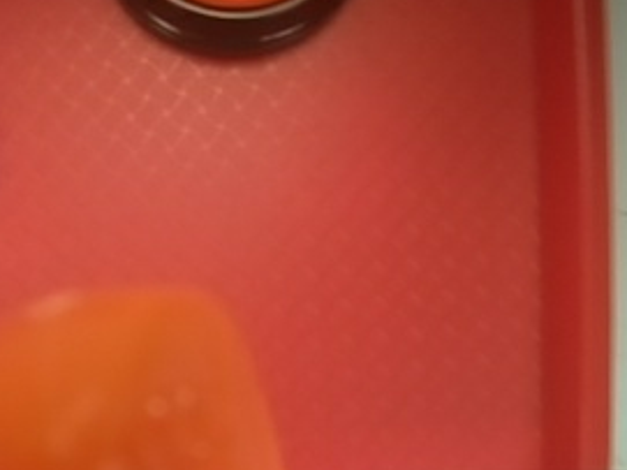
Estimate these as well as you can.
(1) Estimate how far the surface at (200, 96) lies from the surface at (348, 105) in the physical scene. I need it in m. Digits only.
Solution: 0.048
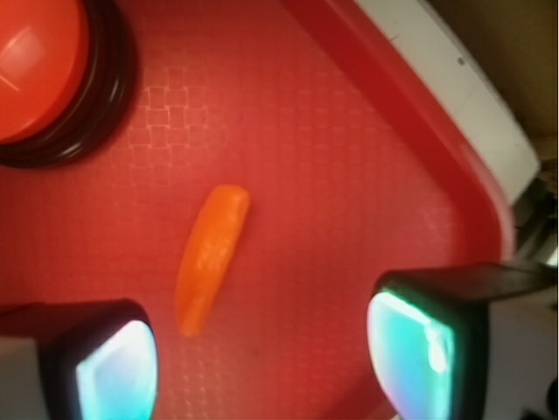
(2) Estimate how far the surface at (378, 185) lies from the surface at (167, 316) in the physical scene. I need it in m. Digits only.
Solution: 0.121
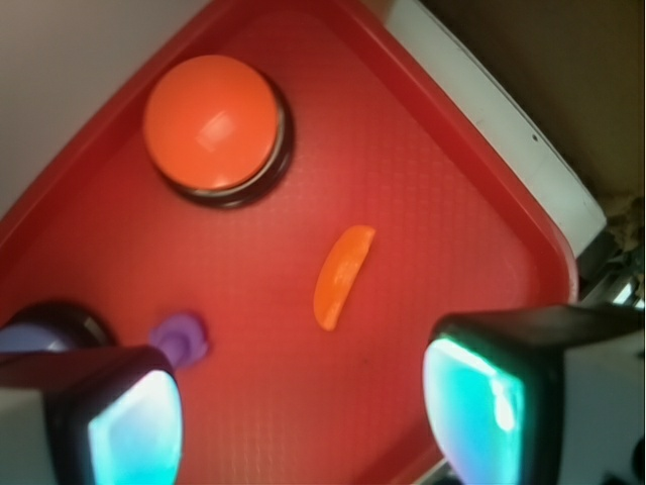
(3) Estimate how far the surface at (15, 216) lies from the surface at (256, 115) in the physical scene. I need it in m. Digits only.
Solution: 0.158
